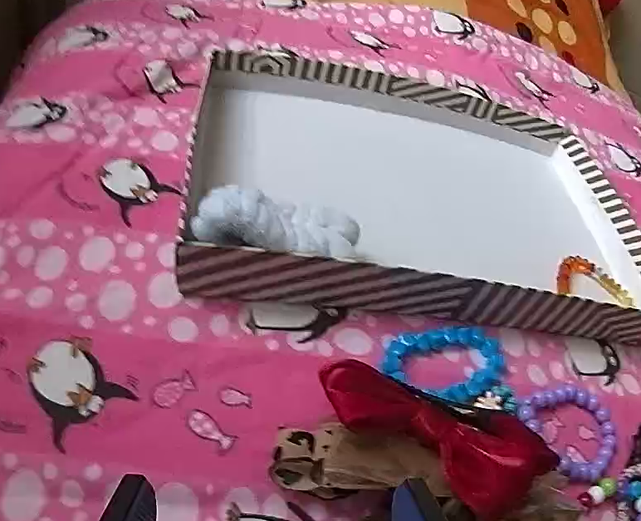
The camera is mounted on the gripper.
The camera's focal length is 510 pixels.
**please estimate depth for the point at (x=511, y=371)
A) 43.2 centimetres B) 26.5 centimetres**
B) 26.5 centimetres

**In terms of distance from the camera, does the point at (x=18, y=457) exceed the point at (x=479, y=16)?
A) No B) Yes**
A) No

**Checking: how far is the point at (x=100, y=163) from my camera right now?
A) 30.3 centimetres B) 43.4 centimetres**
A) 30.3 centimetres

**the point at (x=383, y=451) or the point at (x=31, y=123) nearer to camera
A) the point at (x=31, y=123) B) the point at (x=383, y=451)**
B) the point at (x=383, y=451)

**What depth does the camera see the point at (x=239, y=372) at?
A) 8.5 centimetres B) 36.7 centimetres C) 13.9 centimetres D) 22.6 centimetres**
D) 22.6 centimetres

